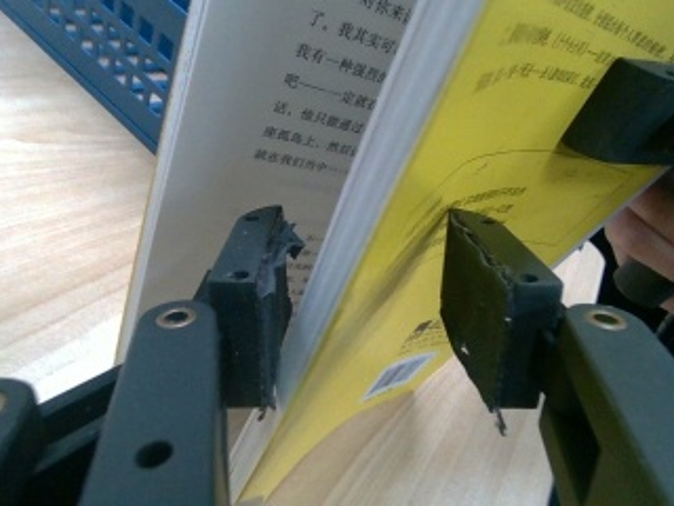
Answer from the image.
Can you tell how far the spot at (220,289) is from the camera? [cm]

7.6 cm

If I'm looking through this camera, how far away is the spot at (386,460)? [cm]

20.8 cm

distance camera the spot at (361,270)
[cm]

8.5 cm

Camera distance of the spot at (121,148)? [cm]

27.9 cm

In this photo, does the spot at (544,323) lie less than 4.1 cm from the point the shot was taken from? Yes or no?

no

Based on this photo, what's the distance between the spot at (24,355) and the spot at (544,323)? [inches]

7.3 in

